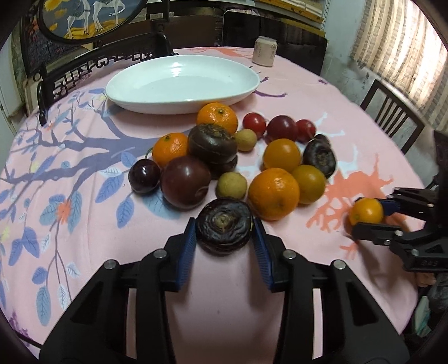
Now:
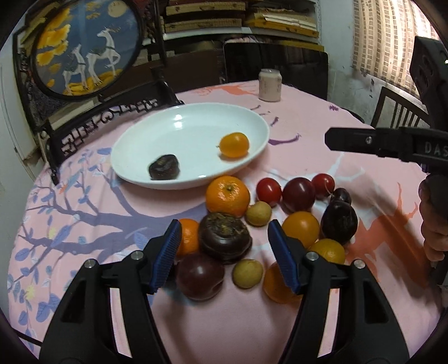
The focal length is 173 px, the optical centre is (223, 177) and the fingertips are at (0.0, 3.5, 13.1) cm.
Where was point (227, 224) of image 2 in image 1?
[218, 130]
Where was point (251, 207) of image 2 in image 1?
[238, 132]
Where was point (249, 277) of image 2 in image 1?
[234, 185]
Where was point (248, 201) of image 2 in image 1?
[236, 127]
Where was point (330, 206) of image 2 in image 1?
[311, 143]
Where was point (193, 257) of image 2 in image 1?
[181, 159]
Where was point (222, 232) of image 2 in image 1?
[213, 134]
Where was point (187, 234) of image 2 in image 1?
[176, 143]
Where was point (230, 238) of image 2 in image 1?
[220, 140]
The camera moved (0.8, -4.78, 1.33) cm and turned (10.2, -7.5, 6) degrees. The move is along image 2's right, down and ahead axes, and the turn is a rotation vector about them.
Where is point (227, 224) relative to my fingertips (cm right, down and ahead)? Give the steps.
Same point in image 1: (218, 130)
Lens distortion: small
Without the rotation = (218, 130) rotated by (-10.2, 7.5, -6) degrees = (237, 161)
Disparity in y = 161 − 224 = -63 px
Pixels from centre = 161 − 177 = -16 px
Depth = (focal length × move down − pixels from centre × move ahead) ÷ disparity = (173 × (-4.78) − (-16) × 1.33) ÷ (-63) = (-826.94 − (-21.28)) ÷ (-63) = -805.66 ÷ (-63) = 12.8 cm
Right of the camera = (x − centre x) × depth ÷ focal length = (227 − 223) × 12.8 ÷ 173 = 0.3 cm
Down from the camera = (y − centre y) × depth ÷ focal length = (224 − 177) × 12.8 ÷ 173 = 3.5 cm
Offset = (right, down, depth) − fingertips = (0.3, 3.5, 12.8) − (0.0, 3.5, 13.1) = (0.3, 0.0, -0.3) cm
Would the fingertips close on that exact spot? yes
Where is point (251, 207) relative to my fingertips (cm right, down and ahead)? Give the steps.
Same point in image 1: (238, 132)
Lens distortion: small
Without the rotation = (238, 132) rotated by (-10.2, 7.5, -6) degrees = (257, 161)
Disparity in y = 161 − 207 = -46 px
Pixels from centre = 161 − 177 = -16 px
Depth = (focal length × move down − pixels from centre × move ahead) ÷ disparity = (173 × (-4.78) − (-16) × 1.33) ÷ (-46) = (-826.94 − (-21.28)) ÷ (-46) = -805.66 ÷ (-46) = 17.5 cm
Right of the camera = (x − centre x) × depth ÷ focal length = (251 − 223) × 17.5 ÷ 173 = 2.8 cm
Down from the camera = (y − centre y) × depth ÷ focal length = (207 − 177) × 17.5 ÷ 173 = 3.0 cm
Offset = (right, down, depth) − fingertips = (2.8, 3.0, 17.5) − (0.0, 3.5, 13.1) = (2.8, -0.5, 4.4) cm
Would the fingertips close on that exact spot? no
